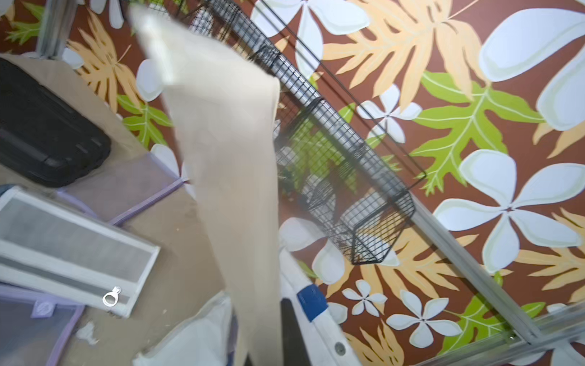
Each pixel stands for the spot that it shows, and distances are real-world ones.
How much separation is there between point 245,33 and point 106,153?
35.4 centimetres

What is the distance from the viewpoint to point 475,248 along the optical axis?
50.0 cm

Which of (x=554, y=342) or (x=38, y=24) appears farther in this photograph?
(x=38, y=24)

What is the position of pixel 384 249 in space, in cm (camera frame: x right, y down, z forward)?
(19.4, 13.2, 54.3)

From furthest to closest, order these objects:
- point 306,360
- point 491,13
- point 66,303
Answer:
1. point 491,13
2. point 66,303
3. point 306,360

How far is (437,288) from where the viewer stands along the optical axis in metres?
0.547

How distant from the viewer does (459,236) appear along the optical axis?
0.498 metres

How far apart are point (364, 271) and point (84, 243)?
54.4cm

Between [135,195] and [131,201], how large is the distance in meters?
0.020

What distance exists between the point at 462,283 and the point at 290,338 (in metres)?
0.591

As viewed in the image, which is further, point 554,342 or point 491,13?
point 554,342

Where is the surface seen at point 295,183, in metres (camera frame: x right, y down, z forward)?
(0.005, 0.000, 0.551)

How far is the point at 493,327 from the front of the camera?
544 millimetres

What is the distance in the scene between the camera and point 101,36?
55.2cm

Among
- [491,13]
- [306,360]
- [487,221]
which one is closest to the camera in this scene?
[306,360]

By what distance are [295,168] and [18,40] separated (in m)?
0.728

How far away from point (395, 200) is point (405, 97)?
174mm

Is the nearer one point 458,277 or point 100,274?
point 100,274

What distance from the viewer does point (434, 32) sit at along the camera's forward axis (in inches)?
15.57

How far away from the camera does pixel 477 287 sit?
49.1 cm

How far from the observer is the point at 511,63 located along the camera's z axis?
387 millimetres

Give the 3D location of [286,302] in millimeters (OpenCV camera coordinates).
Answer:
(-3, 42, 92)

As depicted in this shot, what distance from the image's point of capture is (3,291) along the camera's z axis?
27.7 centimetres
